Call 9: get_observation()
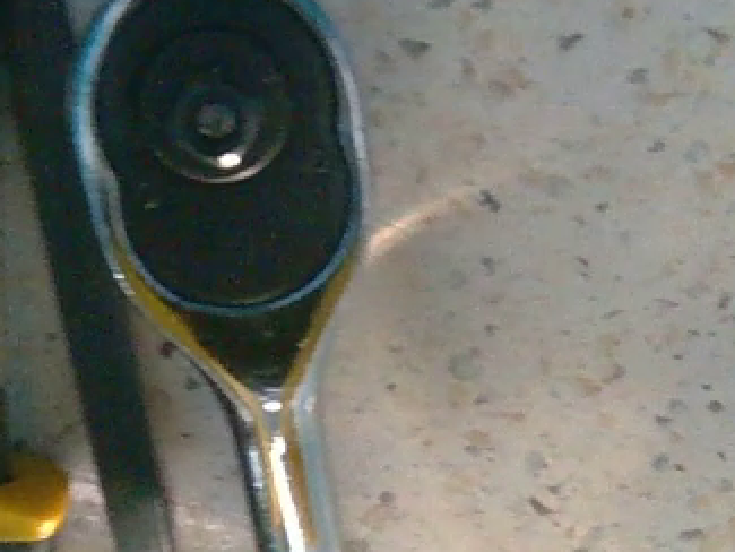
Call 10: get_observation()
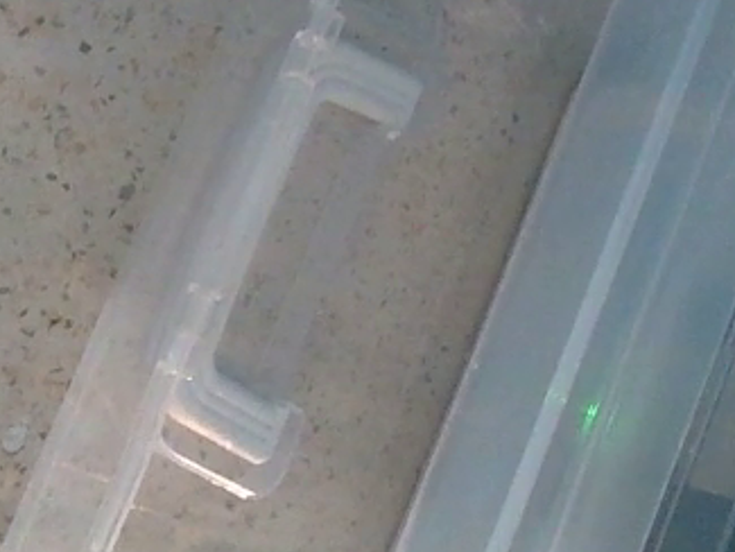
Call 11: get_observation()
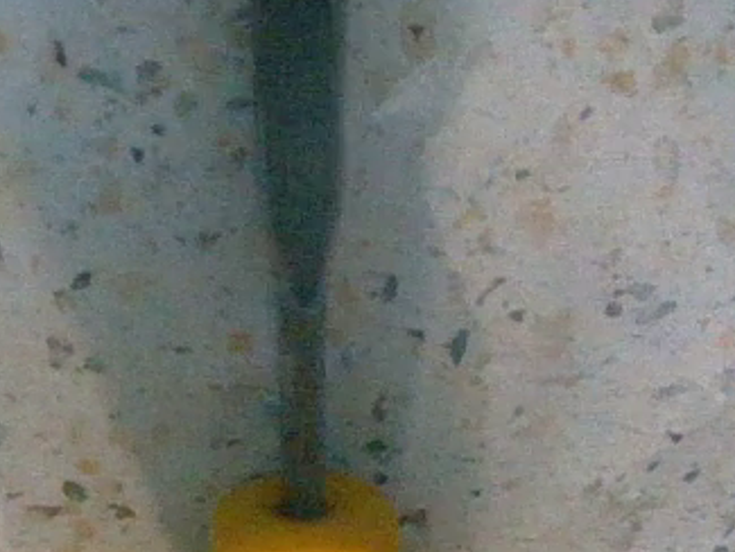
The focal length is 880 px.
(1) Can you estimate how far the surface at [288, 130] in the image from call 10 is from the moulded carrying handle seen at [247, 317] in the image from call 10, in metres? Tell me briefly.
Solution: About 0.059 m, straight-line.
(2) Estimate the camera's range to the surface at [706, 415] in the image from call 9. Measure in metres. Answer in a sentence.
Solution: I'd estimate 0.117 m.
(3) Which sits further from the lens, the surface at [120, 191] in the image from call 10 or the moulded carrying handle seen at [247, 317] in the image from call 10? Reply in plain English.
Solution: Farther: the moulded carrying handle seen at [247, 317] in the image from call 10
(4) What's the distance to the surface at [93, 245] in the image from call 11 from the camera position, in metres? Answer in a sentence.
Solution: Its depth is about 0.072 m.
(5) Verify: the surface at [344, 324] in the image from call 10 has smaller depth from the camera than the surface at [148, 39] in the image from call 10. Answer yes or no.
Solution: No
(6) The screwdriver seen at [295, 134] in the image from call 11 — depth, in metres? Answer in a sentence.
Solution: Its depth is about 0.072 m.
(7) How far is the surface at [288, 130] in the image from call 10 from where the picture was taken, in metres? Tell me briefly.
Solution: Somewhere near 0.266 m.
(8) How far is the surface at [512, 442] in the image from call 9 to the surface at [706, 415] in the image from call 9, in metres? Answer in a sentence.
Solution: The distance is about 0.026 m.
